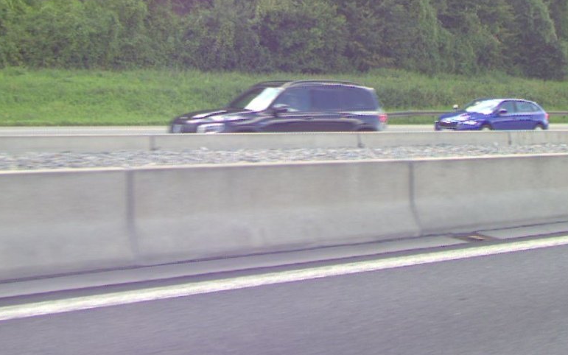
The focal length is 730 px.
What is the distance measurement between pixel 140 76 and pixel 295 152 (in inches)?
1264

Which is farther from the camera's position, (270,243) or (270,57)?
(270,57)

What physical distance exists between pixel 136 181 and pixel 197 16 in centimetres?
4351

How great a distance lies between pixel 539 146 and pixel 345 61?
46055mm

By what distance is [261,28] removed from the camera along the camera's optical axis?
5216cm

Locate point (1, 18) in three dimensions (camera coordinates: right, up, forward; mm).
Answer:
(-17000, 9155, 41860)

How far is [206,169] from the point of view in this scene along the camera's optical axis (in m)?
7.05

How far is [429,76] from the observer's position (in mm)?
54792

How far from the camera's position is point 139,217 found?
664cm

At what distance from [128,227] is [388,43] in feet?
181

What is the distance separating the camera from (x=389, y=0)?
58.7 meters

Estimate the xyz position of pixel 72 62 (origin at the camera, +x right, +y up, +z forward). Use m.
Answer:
(-12.97, 6.70, 43.13)

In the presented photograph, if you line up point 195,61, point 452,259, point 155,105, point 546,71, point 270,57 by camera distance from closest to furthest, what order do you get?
point 452,259 < point 155,105 < point 195,61 < point 270,57 < point 546,71

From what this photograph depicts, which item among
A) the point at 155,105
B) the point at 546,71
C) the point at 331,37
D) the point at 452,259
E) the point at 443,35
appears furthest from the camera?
the point at 546,71

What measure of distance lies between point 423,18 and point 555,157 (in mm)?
56301

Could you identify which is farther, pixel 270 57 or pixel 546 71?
pixel 546 71

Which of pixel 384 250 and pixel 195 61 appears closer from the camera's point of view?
pixel 384 250

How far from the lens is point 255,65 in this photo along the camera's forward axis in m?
51.7

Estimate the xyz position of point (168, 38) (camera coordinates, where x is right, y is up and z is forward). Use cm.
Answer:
(-787, 900, 4811)

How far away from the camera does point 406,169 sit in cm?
858

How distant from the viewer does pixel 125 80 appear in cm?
3773

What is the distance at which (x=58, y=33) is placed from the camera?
4299 centimetres

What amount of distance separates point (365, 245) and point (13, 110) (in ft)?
88.5
